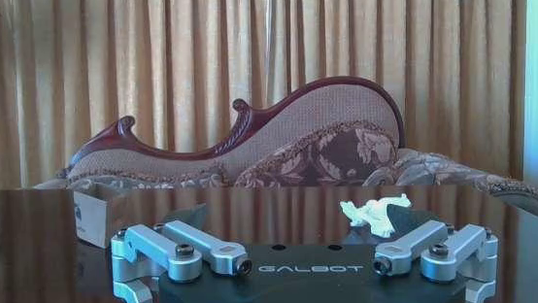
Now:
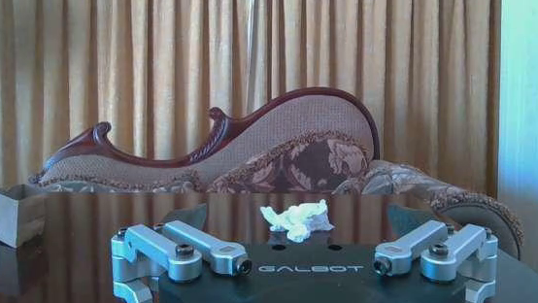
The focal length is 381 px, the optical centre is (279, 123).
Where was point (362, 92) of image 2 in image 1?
[383, 80]
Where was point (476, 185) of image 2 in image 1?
[499, 170]
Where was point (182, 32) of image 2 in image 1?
[199, 23]
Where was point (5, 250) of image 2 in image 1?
[92, 250]
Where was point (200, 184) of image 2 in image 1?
[228, 176]
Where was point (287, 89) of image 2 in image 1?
[308, 79]
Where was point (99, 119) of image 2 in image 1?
[120, 113]
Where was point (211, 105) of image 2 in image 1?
[231, 97]
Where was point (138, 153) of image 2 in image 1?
[159, 146]
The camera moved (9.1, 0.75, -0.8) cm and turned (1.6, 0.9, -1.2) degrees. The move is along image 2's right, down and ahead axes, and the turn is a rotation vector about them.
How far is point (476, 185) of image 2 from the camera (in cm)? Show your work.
Same point in image 1: (499, 170)
Lens distortion: small
With the camera's turn undone = (499, 170) rotated by (-1.6, -0.9, 1.2) degrees = (491, 185)
Parallax in x = 491 − 476 = 15 px
Pixels from centre = 491 − 279 = 212 px
Depth = (focal length × move right − pixels from centre × move ahead) ÷ parallax = (381 × 9.1 − 212 × (-0.8)) ÷ 15 = (3467.1 − (-169.6)) ÷ 15 = 3636.7 ÷ 15 = 242.4 cm
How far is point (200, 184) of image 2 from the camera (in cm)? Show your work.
Same point in image 1: (228, 176)
Lens distortion: small
With the camera's turn undone = (228, 176) rotated by (-1.6, -0.9, 1.2) degrees = (220, 186)
Parallax in x = 220 − 200 = 20 px
Pixels from centre = 220 − 279 = -59 px
Depth = (focal length × move right − pixels from centre × move ahead) ÷ parallax = (381 × 9.1 − (-59) × (-0.8)) ÷ 20 = (3467.1 − 47.2) ÷ 20 = 3419.9 ÷ 20 = 171.0 cm
